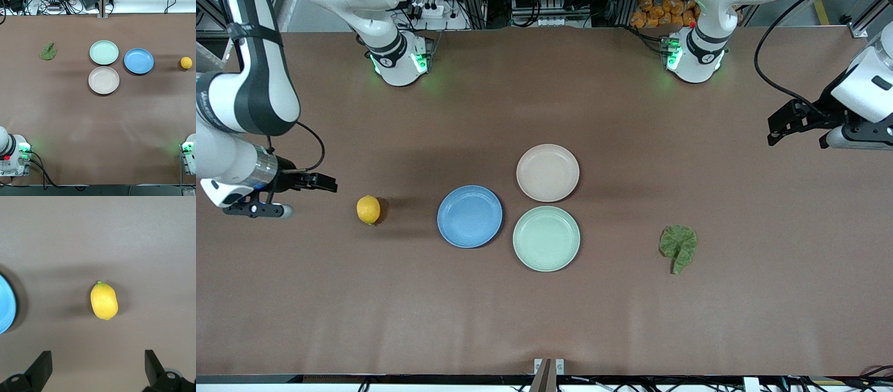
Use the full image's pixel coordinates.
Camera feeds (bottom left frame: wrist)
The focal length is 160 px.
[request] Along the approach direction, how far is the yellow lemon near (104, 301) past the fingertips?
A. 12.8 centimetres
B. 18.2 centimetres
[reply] B.
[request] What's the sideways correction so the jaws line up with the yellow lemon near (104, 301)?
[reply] Right 0.3 centimetres
